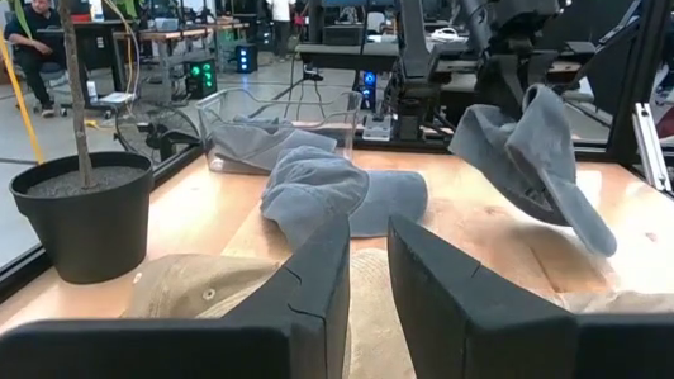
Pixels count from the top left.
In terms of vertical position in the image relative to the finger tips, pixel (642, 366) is further down.
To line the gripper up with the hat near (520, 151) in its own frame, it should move 16.8cm to the right and 6.9cm down.
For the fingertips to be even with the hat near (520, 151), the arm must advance 25.8cm.
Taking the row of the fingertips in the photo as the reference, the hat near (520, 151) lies above it.
